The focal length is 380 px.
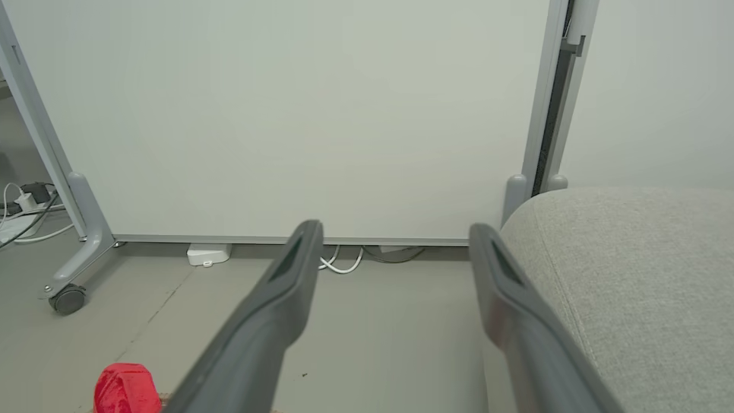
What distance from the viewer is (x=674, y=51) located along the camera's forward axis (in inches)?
22.21

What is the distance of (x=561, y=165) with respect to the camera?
698mm

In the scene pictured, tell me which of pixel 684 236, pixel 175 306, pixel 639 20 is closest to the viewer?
pixel 684 236

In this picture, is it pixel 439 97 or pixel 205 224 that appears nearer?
pixel 439 97

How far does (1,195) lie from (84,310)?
85.3cm

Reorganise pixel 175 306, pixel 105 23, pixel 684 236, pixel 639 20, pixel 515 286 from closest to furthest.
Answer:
pixel 515 286 < pixel 684 236 < pixel 639 20 < pixel 105 23 < pixel 175 306

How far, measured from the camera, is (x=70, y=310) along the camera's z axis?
2.624 feet

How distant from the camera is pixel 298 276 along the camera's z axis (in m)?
0.086

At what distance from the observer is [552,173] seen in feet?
2.325

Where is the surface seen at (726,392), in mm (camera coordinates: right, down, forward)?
(216, 112, 194)

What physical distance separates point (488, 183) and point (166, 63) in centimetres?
64.2

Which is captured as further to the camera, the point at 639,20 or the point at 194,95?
the point at 194,95

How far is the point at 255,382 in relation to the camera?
69 mm

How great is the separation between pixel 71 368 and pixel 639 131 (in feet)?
3.682

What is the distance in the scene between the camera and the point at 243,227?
862mm

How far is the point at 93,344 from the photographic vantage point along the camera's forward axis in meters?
0.723

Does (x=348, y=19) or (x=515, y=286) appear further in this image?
(x=348, y=19)

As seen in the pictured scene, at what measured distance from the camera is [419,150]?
71.7 centimetres

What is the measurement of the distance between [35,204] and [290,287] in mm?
1500

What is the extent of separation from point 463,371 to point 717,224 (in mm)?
431

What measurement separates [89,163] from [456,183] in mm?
775

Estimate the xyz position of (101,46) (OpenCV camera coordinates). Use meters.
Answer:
(-0.476, -0.286, 0.691)

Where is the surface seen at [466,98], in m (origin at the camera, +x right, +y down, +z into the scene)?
(0.177, -0.194, 0.656)
